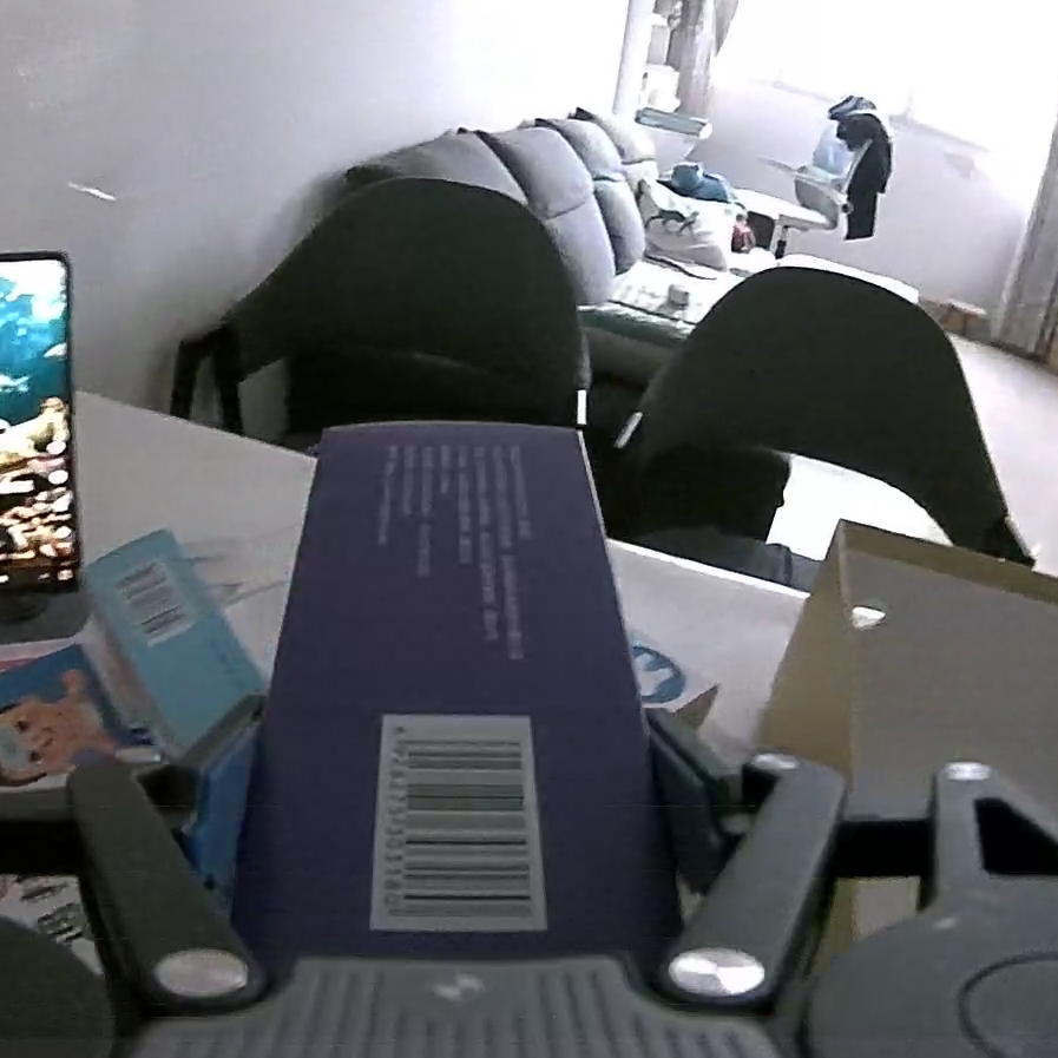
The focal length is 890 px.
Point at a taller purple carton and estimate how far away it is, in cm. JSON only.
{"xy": [449, 796], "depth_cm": 11.1}
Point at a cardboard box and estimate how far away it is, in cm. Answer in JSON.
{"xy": [1052, 664], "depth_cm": 31.1}
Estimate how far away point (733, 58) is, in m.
4.128
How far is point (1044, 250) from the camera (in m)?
3.792
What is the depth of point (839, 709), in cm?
26.8
